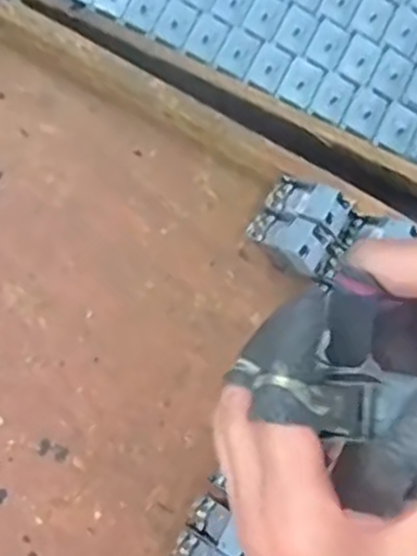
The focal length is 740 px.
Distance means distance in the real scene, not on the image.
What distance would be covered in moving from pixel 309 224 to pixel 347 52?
13.4 centimetres

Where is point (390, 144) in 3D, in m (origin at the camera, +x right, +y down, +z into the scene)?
(0.118, -0.085, 0.482)

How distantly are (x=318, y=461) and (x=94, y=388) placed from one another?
237 mm

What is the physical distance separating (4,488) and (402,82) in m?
0.36

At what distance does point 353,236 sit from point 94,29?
22.1 centimetres

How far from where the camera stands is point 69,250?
47.5 cm

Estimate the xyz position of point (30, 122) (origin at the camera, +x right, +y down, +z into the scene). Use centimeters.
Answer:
(-11.5, -9.9, 48.6)

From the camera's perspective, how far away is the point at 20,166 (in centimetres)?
48.0

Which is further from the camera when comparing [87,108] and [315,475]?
[87,108]

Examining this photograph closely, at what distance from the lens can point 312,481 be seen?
25.3 cm

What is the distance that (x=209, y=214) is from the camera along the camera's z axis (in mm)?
488

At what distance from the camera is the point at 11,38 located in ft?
1.58

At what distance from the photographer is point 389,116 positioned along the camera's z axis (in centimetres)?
48.5

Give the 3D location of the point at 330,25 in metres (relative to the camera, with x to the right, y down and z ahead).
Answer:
(0.081, -0.166, 0.499)

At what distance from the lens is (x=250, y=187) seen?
1.618 feet

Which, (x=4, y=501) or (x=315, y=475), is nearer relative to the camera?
(x=315, y=475)

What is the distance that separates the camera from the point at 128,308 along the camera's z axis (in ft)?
1.56

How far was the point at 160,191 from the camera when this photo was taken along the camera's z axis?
485mm

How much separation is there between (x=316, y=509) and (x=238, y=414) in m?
0.05

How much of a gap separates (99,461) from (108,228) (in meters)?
0.15
